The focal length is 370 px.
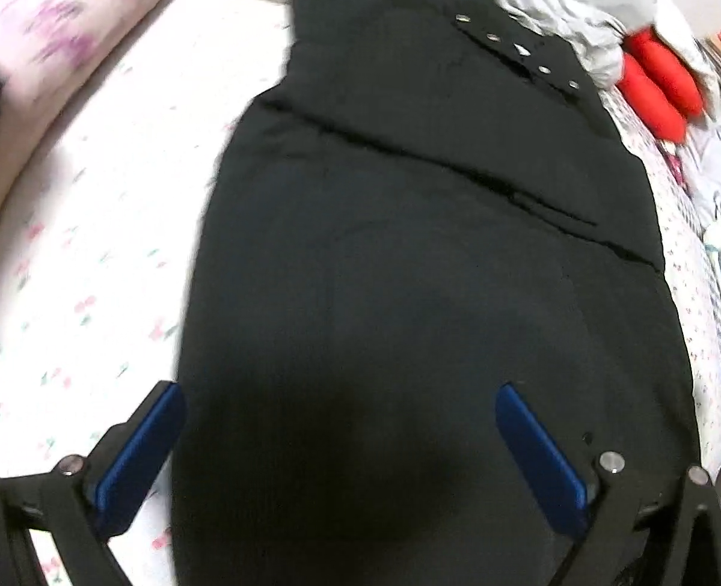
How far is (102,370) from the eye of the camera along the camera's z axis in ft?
0.48

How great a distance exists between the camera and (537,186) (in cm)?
31.5

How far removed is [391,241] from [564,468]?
0.18m

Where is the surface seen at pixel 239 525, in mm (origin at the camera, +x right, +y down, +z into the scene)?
(-53, 107, 138)

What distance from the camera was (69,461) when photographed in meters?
0.06

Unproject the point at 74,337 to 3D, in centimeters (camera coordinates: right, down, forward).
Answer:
(-14.3, 2.4, 14.5)

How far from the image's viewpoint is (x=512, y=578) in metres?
0.17

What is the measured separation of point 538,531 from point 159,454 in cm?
23.4

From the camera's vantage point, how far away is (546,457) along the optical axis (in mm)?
77

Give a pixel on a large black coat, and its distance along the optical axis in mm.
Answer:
[415,276], 230 mm

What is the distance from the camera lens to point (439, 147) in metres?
0.28

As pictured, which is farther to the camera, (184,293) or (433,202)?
(433,202)

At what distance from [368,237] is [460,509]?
173 millimetres

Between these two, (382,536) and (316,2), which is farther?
(316,2)

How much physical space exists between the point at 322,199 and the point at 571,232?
0.877 ft

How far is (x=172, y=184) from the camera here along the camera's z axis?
0.644 ft

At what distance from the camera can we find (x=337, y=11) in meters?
0.28

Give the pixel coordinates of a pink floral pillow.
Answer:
(54,17)
